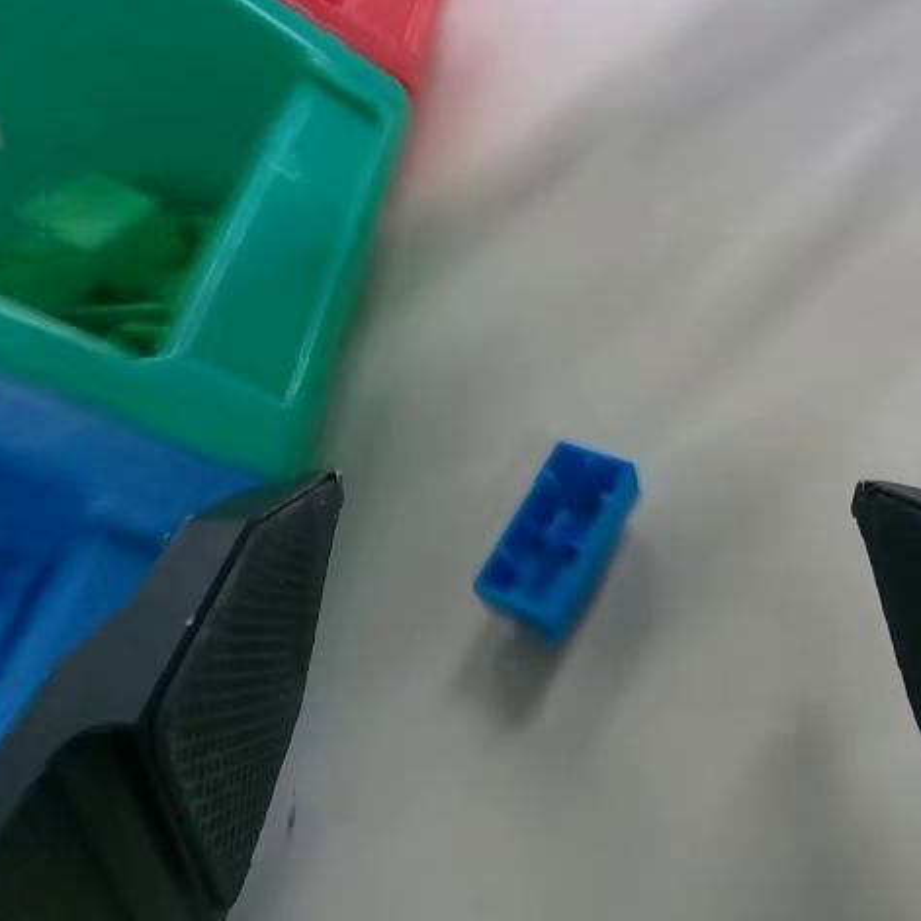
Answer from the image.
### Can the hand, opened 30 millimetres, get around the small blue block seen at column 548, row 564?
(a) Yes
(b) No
a

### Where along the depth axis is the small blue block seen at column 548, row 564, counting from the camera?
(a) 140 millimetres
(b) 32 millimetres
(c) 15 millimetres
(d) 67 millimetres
a

